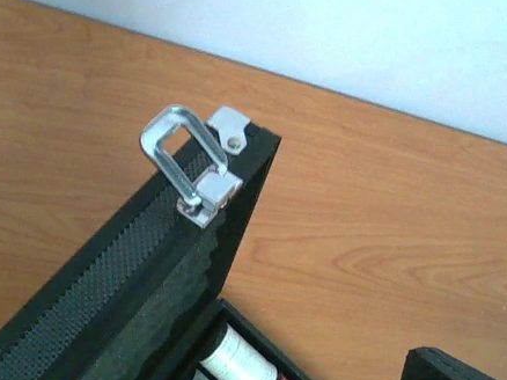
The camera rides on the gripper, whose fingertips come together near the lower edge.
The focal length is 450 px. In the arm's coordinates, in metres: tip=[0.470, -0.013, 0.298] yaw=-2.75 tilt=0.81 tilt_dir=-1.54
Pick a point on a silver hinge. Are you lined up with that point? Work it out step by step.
Silver hinge: at (203, 197)
Where the gripper would land if lowered straight down: (65, 361)
Error right in the image: about 0.024 m
Error up in the image: about 0.061 m
Image right, in the arm's axes = (cos(yaw), sin(yaw)) = (cos(-2.75), sin(-2.75)) = (-0.924, -0.382)
Image up, in the arm's axes = (-sin(yaw), cos(yaw)) = (0.382, -0.924)
Move = error right * image right + error up * image up = 0.024 * (-0.924, -0.382) + 0.061 * (0.382, -0.924) = (0.001, -0.066) m
New position = tip + move = (0.470, -0.013) + (0.001, -0.066) = (0.471, -0.079) m
Length of the move = sqrt(0.001^2 + (-0.066)^2) = 0.066 m
Lined up (within 0.02 m)? 0.066 >= 0.02, so no
